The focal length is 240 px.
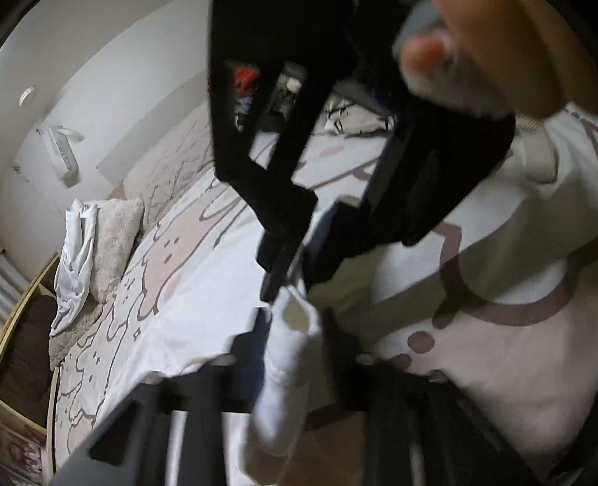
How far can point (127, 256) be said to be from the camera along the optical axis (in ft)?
2.099

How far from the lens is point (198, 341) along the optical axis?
199 mm

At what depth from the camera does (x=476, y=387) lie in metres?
0.068

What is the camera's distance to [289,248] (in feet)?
0.292

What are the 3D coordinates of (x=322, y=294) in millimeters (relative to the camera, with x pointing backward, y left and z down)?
(-154, -15, 34)

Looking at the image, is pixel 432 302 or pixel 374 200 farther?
pixel 432 302

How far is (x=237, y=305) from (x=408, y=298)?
0.473 feet

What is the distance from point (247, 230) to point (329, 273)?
0.201 m

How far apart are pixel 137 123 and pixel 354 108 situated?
3.960 feet

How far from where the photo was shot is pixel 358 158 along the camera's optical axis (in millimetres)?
257

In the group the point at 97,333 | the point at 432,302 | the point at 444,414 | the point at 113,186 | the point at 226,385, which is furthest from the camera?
the point at 113,186

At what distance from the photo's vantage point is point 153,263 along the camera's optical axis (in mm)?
458

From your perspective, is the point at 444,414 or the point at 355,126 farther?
the point at 355,126

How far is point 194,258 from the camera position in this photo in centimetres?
33.6

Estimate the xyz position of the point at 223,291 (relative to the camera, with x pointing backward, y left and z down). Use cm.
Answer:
(-22.9, 7.6, 4.8)

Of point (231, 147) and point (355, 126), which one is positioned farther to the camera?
point (355, 126)

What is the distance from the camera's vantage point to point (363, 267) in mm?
149

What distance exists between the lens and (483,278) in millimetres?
96

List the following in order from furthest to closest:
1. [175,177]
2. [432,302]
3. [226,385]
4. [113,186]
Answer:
[113,186] > [175,177] > [432,302] > [226,385]

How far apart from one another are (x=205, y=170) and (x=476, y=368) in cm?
81.8

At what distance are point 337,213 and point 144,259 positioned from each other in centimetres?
62.1

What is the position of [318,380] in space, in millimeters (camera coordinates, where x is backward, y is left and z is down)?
(-113, -11, 73)

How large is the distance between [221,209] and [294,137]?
0.370 metres
